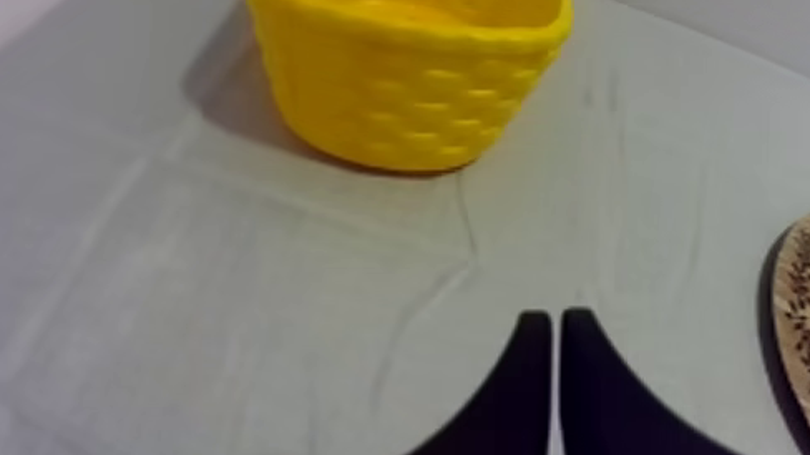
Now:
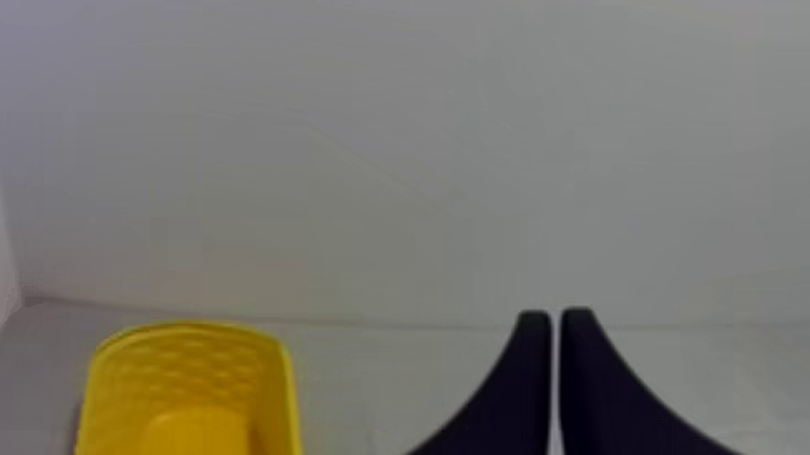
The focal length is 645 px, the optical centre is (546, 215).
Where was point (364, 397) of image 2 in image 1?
[610, 55]
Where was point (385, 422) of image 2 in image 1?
[632, 82]
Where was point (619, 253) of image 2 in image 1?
out of view
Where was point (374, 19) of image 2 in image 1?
out of view
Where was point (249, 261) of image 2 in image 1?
out of view
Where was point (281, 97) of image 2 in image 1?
out of view
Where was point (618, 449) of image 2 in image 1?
on the gripper
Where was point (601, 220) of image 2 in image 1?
out of view
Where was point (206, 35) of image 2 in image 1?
out of view
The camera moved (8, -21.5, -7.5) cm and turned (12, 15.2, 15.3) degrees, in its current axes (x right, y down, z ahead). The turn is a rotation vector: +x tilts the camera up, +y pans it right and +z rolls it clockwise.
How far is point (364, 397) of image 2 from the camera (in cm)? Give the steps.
In image 1: (610, 55)
Lens distortion: too large to triangulate
Depth by eye ~ 66.6 cm
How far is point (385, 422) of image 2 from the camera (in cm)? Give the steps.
In image 1: (632, 82)
Lens distortion: too large to triangulate
Depth by eye ~ 64.3 cm
